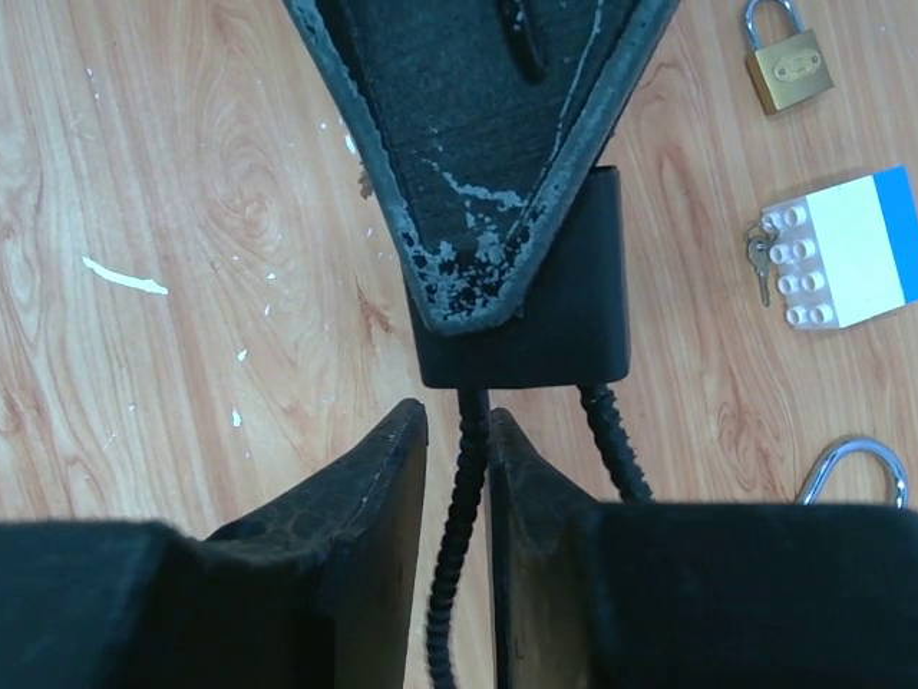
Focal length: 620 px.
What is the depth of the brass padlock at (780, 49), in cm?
31.4
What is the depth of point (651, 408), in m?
0.296
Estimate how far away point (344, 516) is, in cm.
8.0
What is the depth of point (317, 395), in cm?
26.2
